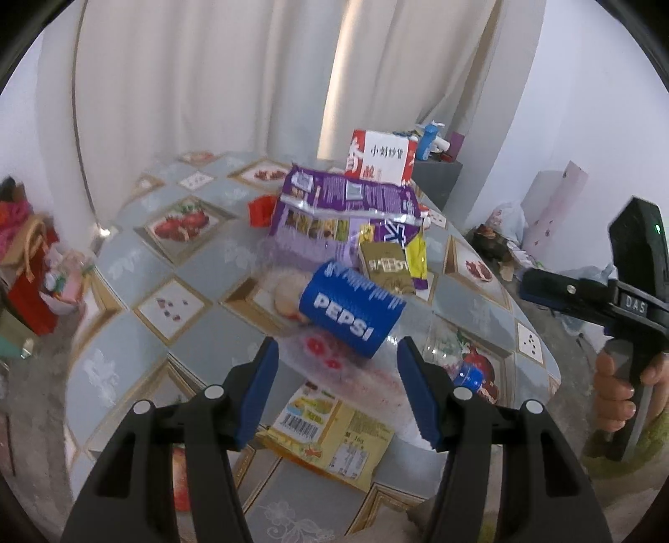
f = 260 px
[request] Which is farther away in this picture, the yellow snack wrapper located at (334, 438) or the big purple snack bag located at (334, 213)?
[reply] big purple snack bag
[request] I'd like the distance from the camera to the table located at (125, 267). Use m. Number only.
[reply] 0.240
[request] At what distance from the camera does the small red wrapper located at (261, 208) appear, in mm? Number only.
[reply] 322
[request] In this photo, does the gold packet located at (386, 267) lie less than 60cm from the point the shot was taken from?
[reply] Yes
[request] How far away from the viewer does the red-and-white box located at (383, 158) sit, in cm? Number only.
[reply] 39.3
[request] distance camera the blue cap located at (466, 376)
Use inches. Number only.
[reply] 7.5
